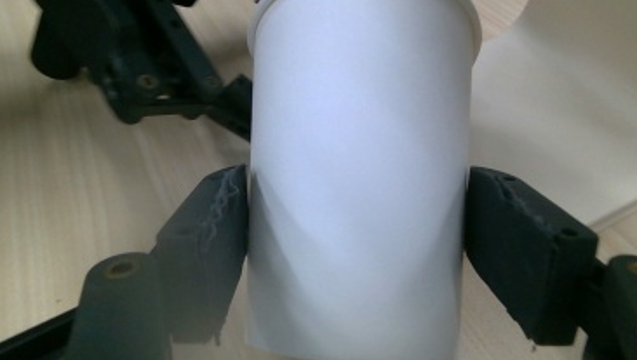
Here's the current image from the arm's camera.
The estimated depth of point (411,324) from the camera is 7.8 cm.
Point (540,303) has a depth from the camera of 6.8 cm.
From where the picture was taken, point (202,131) is about 18.4 cm away.
The distance from point (540,303) to point (481,11) is 22.0 cm.
Looking through the camera, point (481,11) is about 23.5 cm away.
The distance between the camera and point (310,18) comes out to 8.7 cm.
